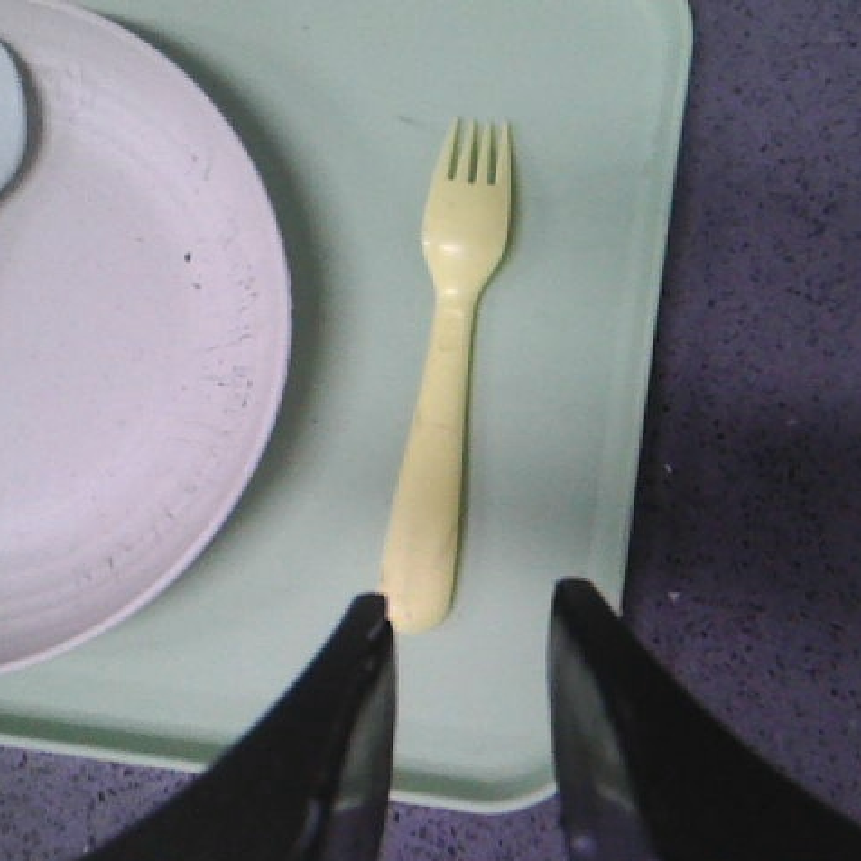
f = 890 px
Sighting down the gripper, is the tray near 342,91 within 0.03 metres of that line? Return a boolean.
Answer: false
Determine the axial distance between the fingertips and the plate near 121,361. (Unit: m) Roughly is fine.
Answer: 0.16 metres
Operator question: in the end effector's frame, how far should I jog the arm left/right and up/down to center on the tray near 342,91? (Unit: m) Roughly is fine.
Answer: left 0.04 metres / up 0.07 metres
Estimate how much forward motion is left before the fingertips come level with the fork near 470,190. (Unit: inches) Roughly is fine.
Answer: 7 inches
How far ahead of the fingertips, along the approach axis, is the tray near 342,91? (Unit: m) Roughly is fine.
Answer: 0.20 metres
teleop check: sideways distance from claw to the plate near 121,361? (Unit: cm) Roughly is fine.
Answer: left 11 centimetres
